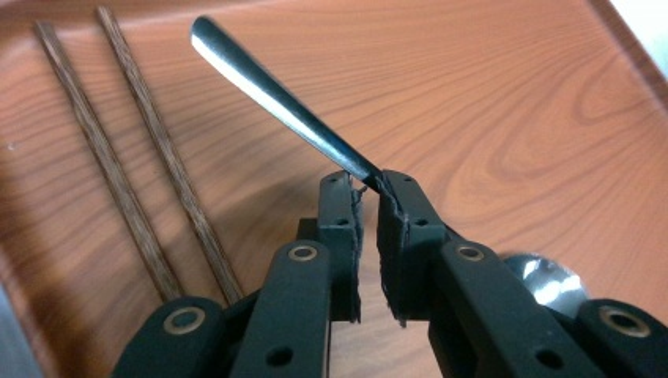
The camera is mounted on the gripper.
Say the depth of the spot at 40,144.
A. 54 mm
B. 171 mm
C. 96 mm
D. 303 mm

C

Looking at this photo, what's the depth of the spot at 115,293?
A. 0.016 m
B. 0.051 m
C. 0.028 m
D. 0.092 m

D

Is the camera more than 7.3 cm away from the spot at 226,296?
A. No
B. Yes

B

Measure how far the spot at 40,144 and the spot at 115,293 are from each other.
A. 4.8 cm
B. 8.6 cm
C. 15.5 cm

A

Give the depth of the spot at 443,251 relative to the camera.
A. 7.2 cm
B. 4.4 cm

A

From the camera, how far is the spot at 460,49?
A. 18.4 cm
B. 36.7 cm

A

